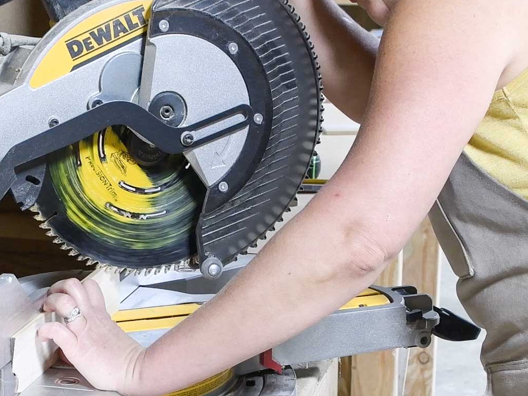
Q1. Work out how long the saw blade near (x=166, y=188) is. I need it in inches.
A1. 11.7

